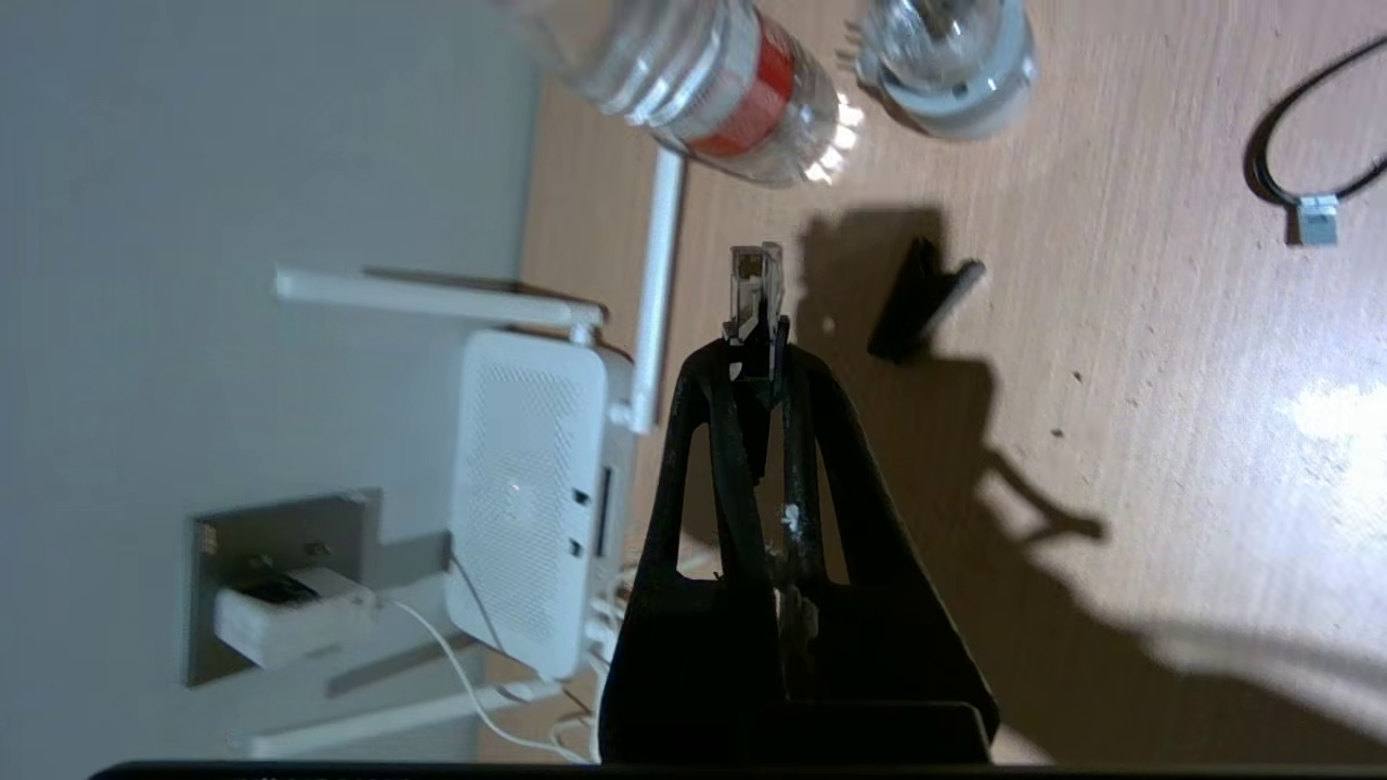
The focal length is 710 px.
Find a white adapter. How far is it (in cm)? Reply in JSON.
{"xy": [306, 610], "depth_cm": 35.2}
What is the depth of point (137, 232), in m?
0.304
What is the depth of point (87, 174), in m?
0.287
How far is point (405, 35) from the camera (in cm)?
39.3
